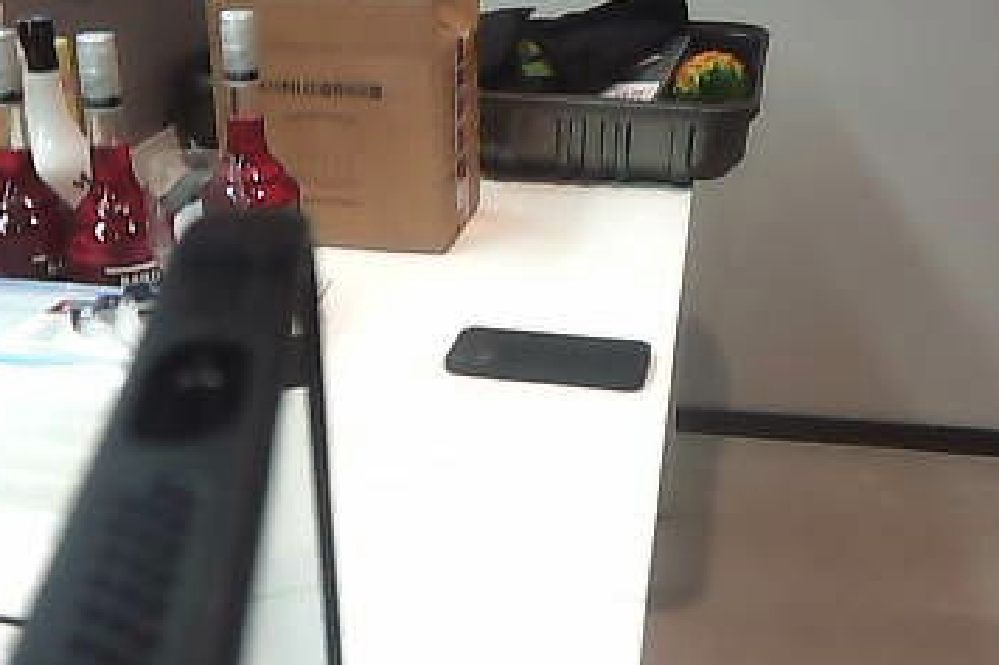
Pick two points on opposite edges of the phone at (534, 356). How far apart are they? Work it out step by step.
True span: about 16.3 cm
Edges: (450, 349), (649, 367)
Apparent span = sqrt((649 - 450)^2 + (367 - 349)^2) = 200 px
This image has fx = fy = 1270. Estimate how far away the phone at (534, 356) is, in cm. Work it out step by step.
Distance from the camera = focal length * true span / apparent span = 1270 * 16.3 / 200 = 103.5 cm
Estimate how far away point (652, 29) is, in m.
1.686
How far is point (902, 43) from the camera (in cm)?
202.3
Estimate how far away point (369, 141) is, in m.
1.282
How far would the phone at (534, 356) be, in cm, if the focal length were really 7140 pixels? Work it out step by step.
Distance from the camera = focal length * true span / apparent span = 7140 * 16.3 / 200 = 581.9 cm
